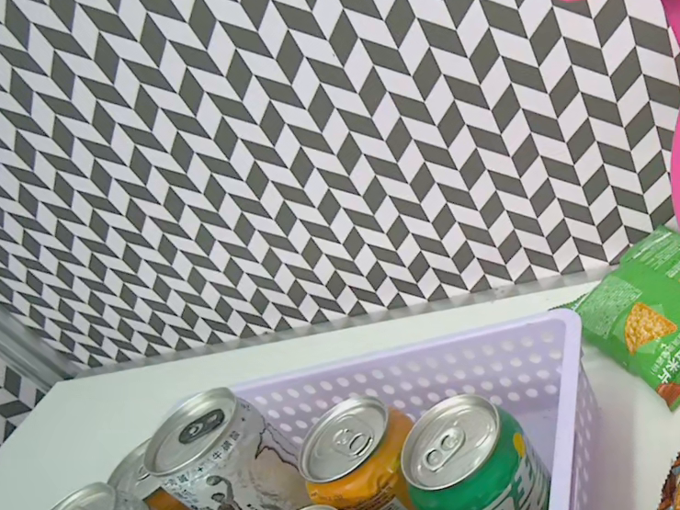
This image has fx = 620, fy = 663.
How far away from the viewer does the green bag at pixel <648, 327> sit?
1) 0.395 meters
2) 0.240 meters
1

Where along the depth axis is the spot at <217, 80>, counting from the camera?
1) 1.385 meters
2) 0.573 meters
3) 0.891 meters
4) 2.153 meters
2

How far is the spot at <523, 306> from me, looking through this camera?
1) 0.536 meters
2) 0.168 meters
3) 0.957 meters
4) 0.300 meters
1

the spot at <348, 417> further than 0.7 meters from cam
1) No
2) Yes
1

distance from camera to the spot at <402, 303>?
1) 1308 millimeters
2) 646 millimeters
2

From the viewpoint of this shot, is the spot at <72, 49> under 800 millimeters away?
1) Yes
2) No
1

